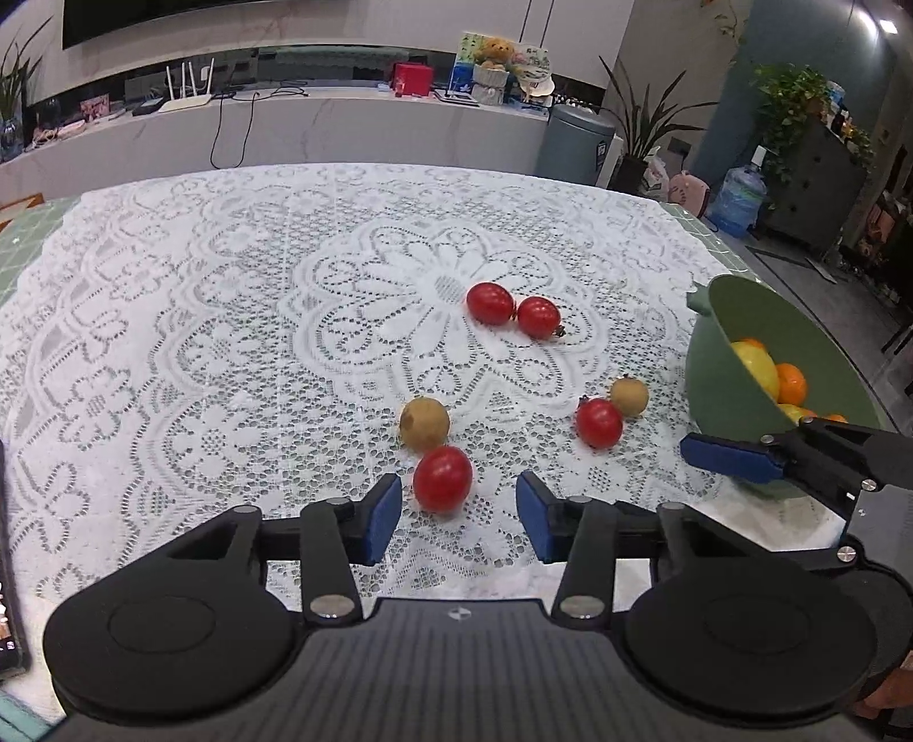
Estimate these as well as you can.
Q1. Scanning the photo from top to bottom, do you reach the small red round fruit located at column 489, row 302 after the small tan-brown round fruit located at column 423, row 421?
1) no
2) yes
A1. 1

Q2. After applying np.flipud to the image, which would appear higher, the small red round fruit located at column 489, row 302 or the small tan-brown round fruit located at column 423, row 421?
1) the small red round fruit
2) the small tan-brown round fruit
A2. 2

